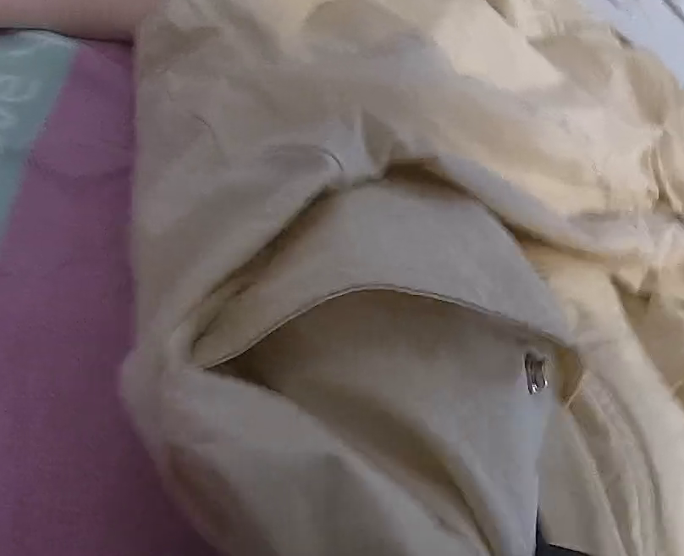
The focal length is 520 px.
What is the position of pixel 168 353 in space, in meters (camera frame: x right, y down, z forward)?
(-0.035, 0.014, 0.101)

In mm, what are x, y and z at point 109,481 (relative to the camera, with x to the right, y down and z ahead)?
(-55, 42, 105)

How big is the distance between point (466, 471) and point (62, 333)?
10.4 cm

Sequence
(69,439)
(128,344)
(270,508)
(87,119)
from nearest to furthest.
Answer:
1. (270,508)
2. (69,439)
3. (128,344)
4. (87,119)

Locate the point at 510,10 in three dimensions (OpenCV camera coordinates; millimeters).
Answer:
(111, -202, 336)

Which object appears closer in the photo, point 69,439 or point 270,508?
point 270,508

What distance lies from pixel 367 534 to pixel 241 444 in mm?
27

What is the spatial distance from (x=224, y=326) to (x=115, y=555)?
2.17 inches

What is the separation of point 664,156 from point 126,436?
0.40 m

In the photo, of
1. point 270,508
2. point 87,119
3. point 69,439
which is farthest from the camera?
point 87,119

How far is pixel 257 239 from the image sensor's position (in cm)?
11.4

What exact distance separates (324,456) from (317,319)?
0.096ft

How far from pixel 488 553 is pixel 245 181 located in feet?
0.32

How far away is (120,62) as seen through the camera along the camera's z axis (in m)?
0.20

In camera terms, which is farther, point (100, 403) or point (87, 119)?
point (87, 119)

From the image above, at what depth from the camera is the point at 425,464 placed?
8.3 cm

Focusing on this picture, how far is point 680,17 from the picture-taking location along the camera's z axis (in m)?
0.44

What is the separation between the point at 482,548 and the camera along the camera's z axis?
0.07 metres

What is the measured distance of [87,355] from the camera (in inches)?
4.78

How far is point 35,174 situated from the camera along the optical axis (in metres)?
0.15

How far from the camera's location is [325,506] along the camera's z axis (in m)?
0.08

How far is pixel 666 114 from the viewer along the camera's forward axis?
0.36 metres

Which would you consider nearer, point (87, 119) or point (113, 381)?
point (113, 381)
